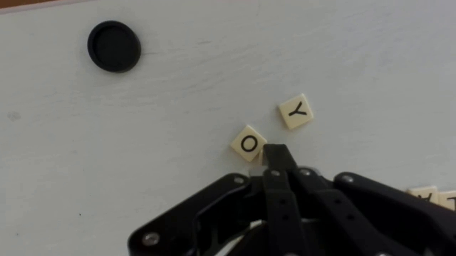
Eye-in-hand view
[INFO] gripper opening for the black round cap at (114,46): 3 cm
